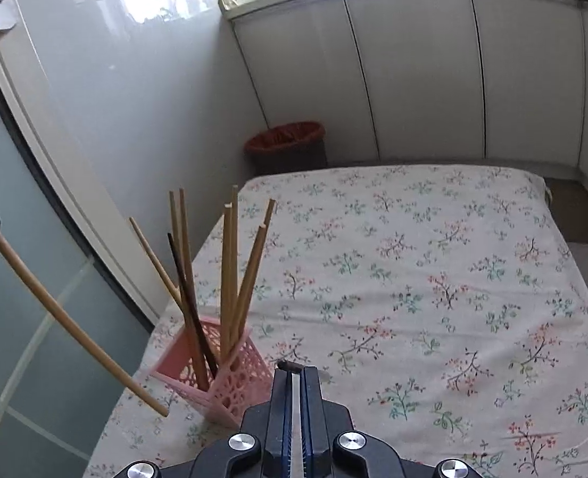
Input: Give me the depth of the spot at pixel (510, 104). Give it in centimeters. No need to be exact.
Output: 86 centimeters.
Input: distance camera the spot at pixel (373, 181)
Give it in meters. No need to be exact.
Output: Roughly 0.60 meters.
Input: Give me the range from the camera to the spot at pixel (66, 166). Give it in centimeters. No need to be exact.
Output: 38 centimeters.
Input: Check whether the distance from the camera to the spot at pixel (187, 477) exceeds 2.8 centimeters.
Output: Yes
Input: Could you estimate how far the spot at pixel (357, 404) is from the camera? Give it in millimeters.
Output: 288 millimeters or so.
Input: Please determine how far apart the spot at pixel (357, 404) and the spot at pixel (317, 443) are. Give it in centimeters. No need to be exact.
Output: approx 25 centimeters
